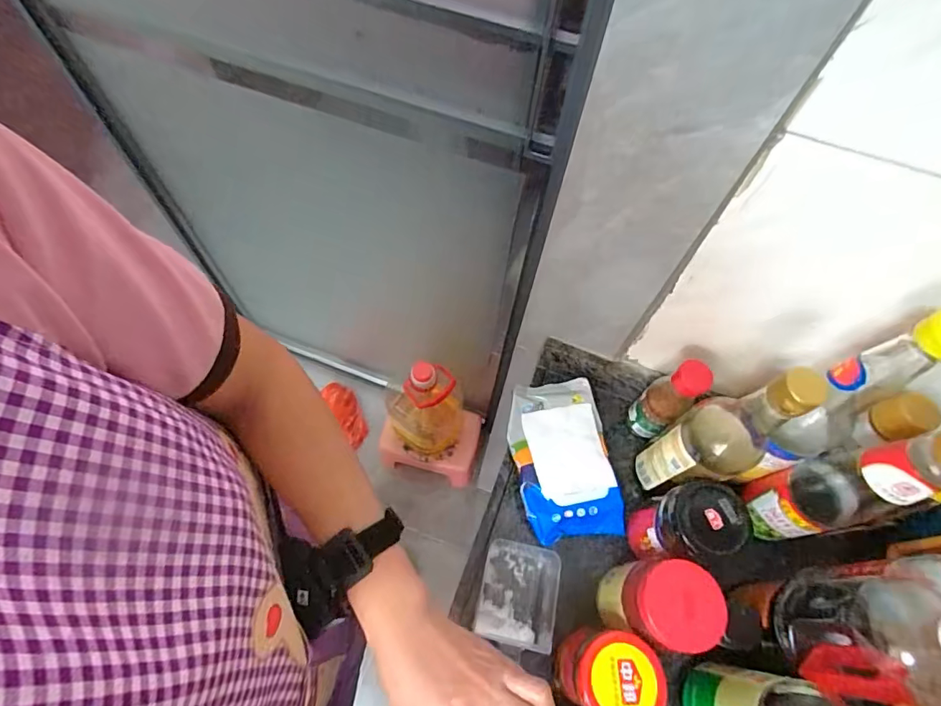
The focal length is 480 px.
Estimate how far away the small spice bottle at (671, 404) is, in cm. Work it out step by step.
Opposite edges: (631, 430), (706, 363)
Actual size ≈ 10.5 cm
Size in the image = sqrt((706 - 631)^2 + (430 - 363)^2) = 101 px
Distance = focal length * actual size / size in the image = 480 * 10.5 / 101 = 49.9 cm
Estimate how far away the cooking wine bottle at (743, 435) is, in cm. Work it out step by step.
Opposite edges: (634, 464), (829, 392)
Actual size ≈ 18.1 cm
Size in the image = sqrt((829 - 634)^2 + (464 - 392)^2) = 208 px
Distance = focal length * actual size / size in the image = 480 * 18.1 / 208 = 41.8 cm
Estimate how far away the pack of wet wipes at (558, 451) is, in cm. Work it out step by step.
Opposite edges: (545, 384), (583, 537)
Actual size ≈ 17.2 cm
Size in the image = sqrt((583 - 545)^2 + (537 - 384)^2) = 158 px
Distance = focal length * actual size / size in the image = 480 * 17.2 / 158 = 52.3 cm
